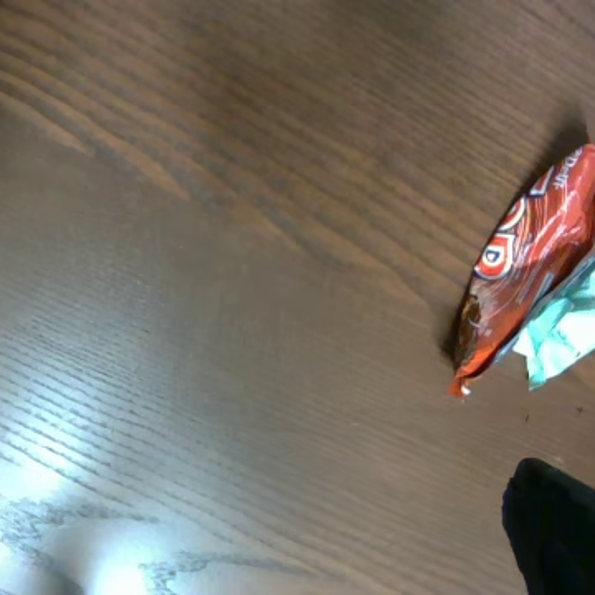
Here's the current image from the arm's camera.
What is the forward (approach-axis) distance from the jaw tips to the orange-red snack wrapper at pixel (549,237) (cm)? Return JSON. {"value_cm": 22.4}
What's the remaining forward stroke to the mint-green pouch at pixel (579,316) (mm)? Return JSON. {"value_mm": 196}
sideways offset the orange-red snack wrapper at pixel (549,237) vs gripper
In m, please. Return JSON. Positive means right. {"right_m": 0.176}
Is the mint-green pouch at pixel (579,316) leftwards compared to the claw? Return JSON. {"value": false}
